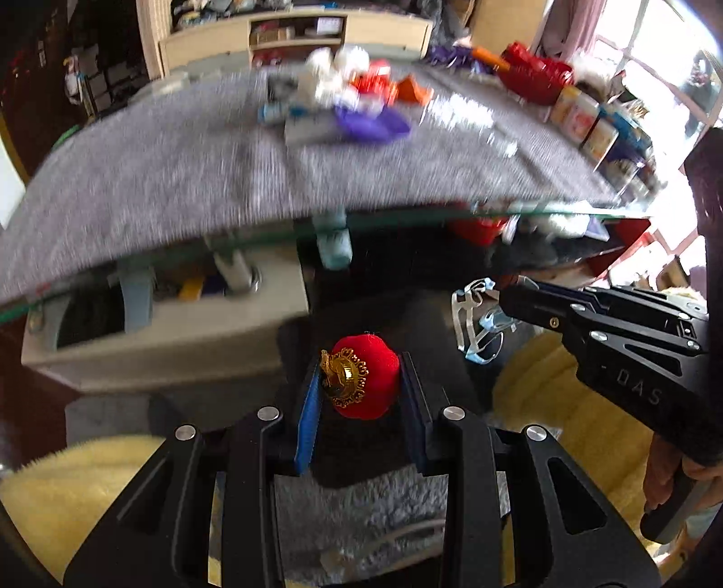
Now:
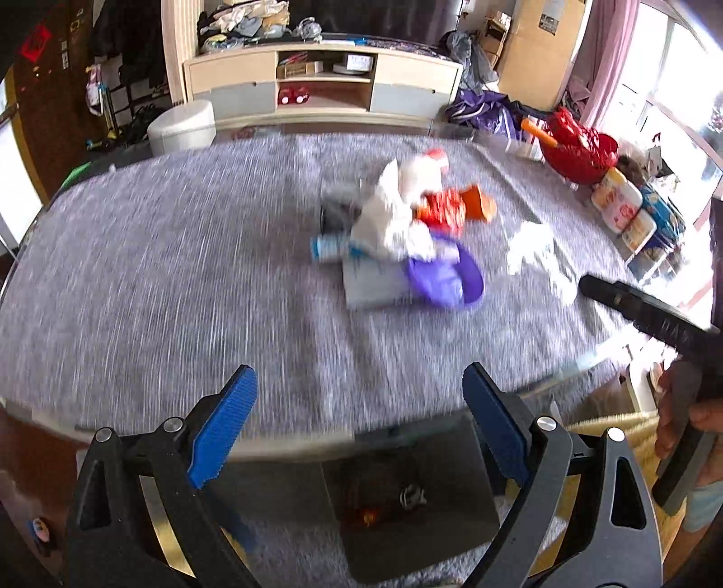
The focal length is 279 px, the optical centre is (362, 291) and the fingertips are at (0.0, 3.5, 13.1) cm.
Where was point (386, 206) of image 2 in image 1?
[315, 70]
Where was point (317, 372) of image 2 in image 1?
[252, 181]
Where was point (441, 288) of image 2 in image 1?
[368, 128]
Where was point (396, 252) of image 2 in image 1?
[324, 102]
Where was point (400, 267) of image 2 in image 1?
[332, 117]
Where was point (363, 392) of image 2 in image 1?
[290, 191]
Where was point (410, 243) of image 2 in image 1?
[337, 96]
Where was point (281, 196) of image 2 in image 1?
[243, 100]
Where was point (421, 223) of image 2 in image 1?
[350, 89]
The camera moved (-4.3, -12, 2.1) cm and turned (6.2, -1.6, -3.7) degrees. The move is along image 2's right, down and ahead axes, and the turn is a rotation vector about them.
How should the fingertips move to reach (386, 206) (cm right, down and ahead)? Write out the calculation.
In image 1: (315, 70)
Lens distortion: too large to triangulate
Depth by eye ≈ 19.2 cm
Right of the camera ≈ 1.7 cm
Down from the camera ≈ -6.0 cm
Offset = (right, down, depth) - fingertips = (1.7, -6.0, 19.2) - (0.0, 3.5, 13.1) = (1.7, -9.5, 6.1) cm
Between the fingers? no
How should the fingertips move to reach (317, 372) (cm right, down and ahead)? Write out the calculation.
In image 1: (252, 181)
Lens distortion: too large to triangulate
Depth by eye ≈ 17.5 cm
Right of the camera ≈ -3.0 cm
Down from the camera ≈ 5.3 cm
Offset = (right, down, depth) - fingertips = (-3.0, 5.3, 17.5) - (0.0, 3.5, 13.1) = (-3.0, 1.8, 4.4) cm
Between the fingers? no
